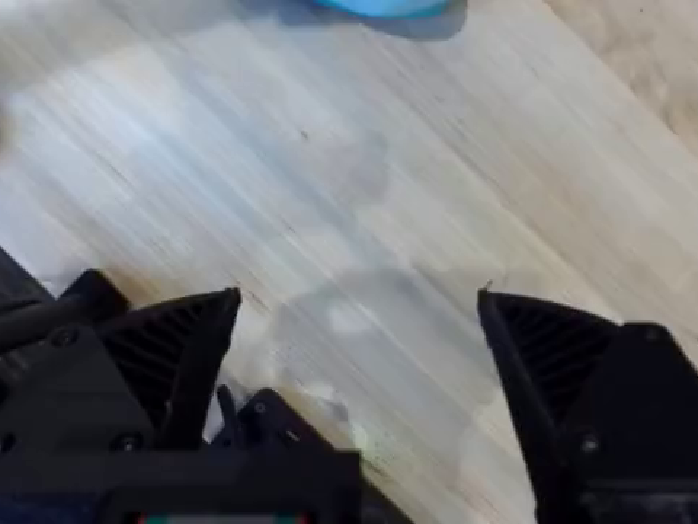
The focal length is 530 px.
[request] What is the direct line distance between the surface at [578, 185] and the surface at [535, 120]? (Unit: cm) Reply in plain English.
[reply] I get 6 centimetres.
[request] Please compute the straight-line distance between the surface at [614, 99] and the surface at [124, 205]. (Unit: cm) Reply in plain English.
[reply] ~41 centimetres
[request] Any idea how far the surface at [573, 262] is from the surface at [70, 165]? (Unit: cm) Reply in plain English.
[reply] About 42 centimetres, straight-line.
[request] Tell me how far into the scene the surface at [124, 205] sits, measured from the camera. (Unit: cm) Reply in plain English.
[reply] Estimated at 44 centimetres.
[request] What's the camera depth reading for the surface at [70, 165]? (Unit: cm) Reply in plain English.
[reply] Maybe 44 centimetres.
